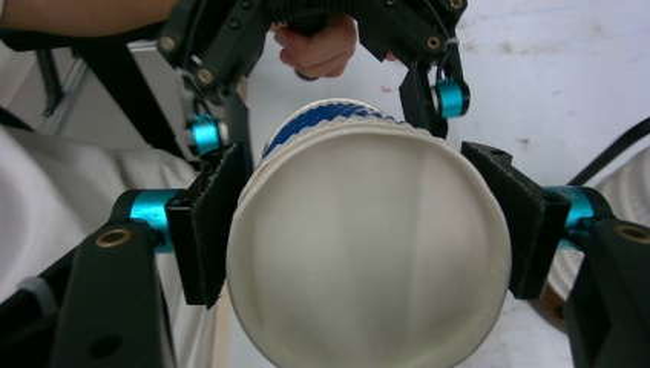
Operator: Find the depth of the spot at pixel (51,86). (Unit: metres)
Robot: 1.263 metres
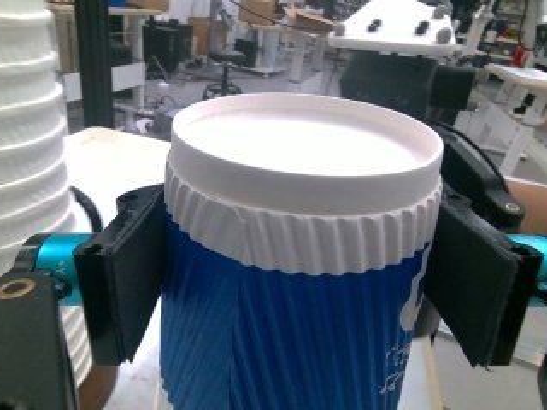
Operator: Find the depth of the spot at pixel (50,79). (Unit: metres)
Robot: 0.152 metres
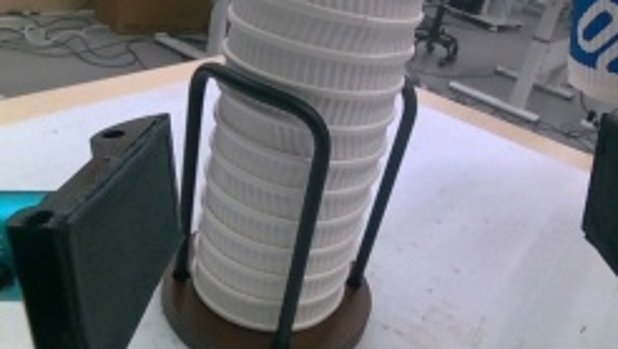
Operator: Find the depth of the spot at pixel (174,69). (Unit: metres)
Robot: 0.555 metres
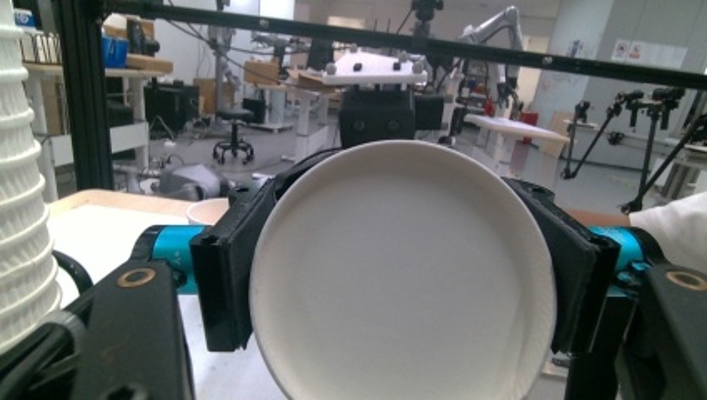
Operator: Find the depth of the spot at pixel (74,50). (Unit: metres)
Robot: 1.078 metres
